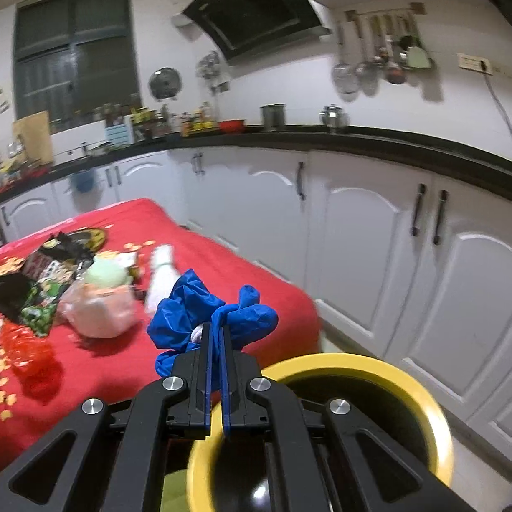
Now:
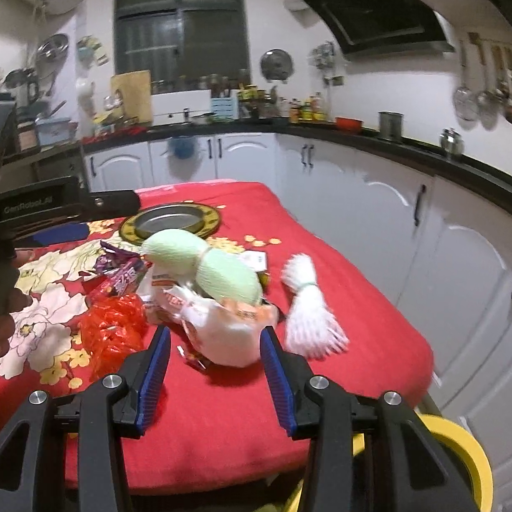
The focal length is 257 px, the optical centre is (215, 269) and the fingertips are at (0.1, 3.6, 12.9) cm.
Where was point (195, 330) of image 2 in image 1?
[74, 317]
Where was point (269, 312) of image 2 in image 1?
[125, 290]
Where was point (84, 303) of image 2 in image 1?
[5, 325]
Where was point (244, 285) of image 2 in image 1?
[106, 275]
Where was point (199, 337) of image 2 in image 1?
[75, 321]
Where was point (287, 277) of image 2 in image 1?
[151, 265]
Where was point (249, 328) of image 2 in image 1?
[104, 302]
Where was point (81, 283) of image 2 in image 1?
[0, 311]
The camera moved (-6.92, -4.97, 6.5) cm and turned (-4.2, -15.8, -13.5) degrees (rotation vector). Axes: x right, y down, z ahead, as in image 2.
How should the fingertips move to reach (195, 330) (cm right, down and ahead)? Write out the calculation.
Match in image 1: (74, 317)
Lens distortion: significant, but it mostly cancels in the depth
With the camera's turn undone = (74, 317) rotated by (4.2, 15.8, 13.5) degrees = (152, 271)
Disparity in y = 271 - 330 = -59 px
Pixels from centre = 271 - 269 = 2 px
Depth = (focal length * move down - pixels from centre * move ahead) / disparity = (257 * (-4.97) - 2 * 6.5) / (-59) = (-1277.29 - 13) / (-59) = -1290.29 / (-59) = 21.9 cm
Right of the camera = (x - centre x) * depth / focal length = (195 - 215) * 21.9 / 257 = -1.7 cm
Down from the camera = (y - centre y) * depth / focal length = (330 - 269) * 21.9 / 257 = 5.2 cm
Offset = (right, down, depth) - fingertips = (-1.7, 5.2, 21.9) - (0.1, 3.6, 12.9) = (-1.8, 1.6, 9.0) cm
Between the fingers? no
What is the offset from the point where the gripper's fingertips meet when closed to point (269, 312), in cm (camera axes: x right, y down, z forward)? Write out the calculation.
Match in image 1: (125, 290)
Lens distortion: too large to triangulate
Depth by eye ~ 21.3 cm
Right of the camera ~ 4.6 cm
Down from the camera ~ 3.7 cm
Offset = (right, down, depth) - fingertips = (4.6, 3.7, 21.3) - (0.1, 3.6, 12.9) = (4.5, 0.1, 8.4) cm
Between the fingers? no
